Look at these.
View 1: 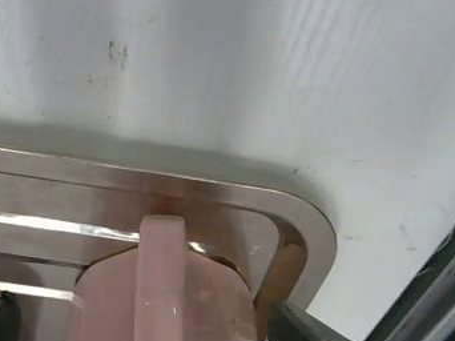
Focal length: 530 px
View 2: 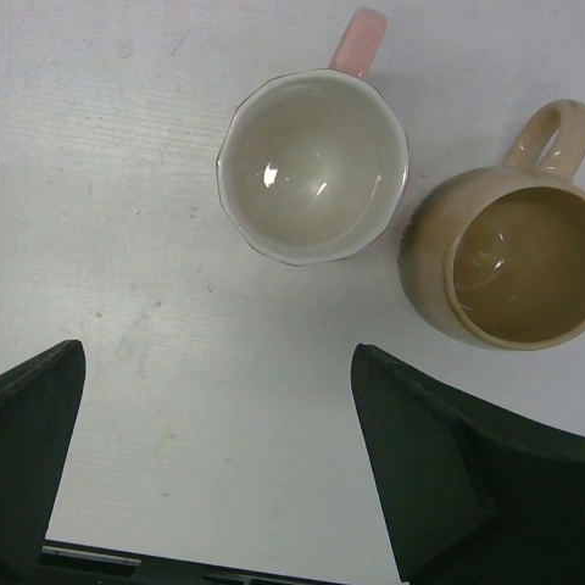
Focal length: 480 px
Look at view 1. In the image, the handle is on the left.
